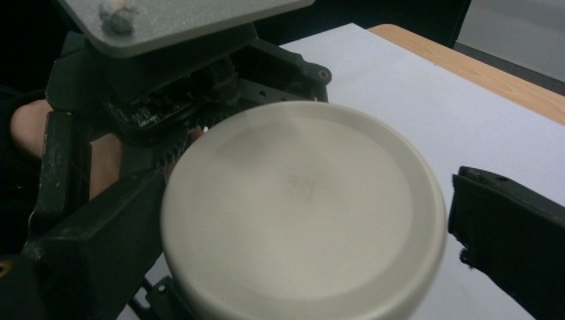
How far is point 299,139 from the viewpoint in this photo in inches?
3.56

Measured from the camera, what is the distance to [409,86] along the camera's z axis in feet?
1.311

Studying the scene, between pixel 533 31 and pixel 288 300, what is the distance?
203.3cm

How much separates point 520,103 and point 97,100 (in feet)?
1.576

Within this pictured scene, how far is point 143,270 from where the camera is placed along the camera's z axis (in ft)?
0.241

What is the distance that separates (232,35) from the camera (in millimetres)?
88

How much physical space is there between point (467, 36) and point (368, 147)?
212.7 cm

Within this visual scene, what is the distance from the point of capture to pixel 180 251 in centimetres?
6.8

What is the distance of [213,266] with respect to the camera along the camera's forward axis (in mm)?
66

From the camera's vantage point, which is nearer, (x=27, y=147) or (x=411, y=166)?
(x=411, y=166)

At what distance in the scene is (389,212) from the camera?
0.075 meters

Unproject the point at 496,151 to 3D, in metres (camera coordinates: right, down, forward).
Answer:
(0.230, -0.010, 0.307)

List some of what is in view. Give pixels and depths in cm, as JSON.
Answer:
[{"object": "lid", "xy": [300, 206], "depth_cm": 7.6}]

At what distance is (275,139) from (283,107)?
0.046ft

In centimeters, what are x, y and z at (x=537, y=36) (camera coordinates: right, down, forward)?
(130.6, -63.2, 146.6)

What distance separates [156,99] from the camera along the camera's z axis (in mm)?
97

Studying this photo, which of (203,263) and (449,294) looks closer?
(203,263)

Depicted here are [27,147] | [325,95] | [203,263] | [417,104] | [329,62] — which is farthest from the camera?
[329,62]
